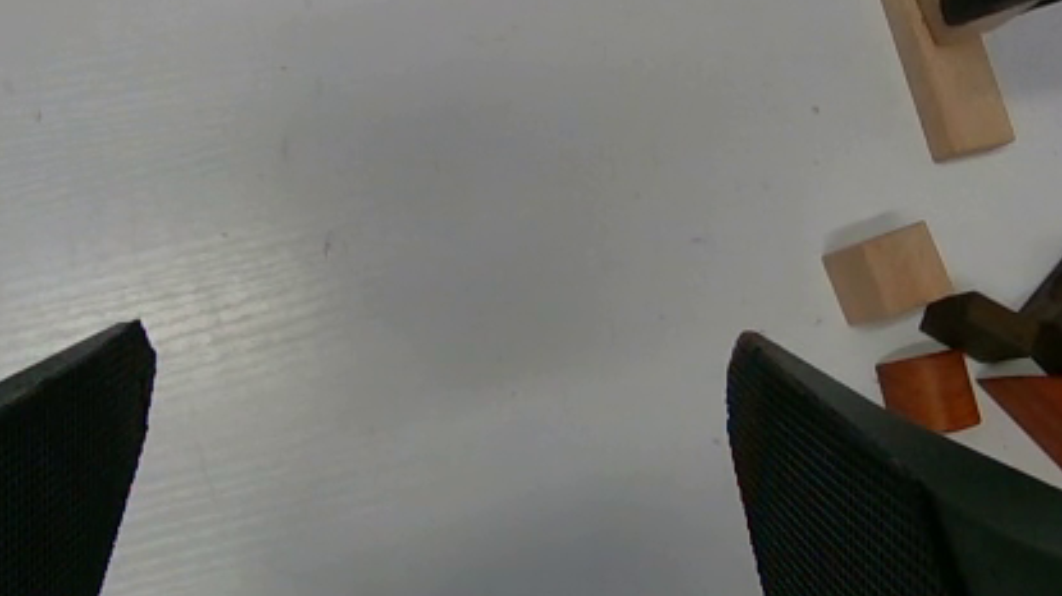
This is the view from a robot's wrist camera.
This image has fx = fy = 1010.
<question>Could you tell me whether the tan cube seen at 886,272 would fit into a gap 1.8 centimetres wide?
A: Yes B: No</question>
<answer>B</answer>
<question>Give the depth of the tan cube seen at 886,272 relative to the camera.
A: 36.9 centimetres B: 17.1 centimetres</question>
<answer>A</answer>
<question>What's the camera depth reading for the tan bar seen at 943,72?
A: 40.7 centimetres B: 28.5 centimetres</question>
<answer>A</answer>
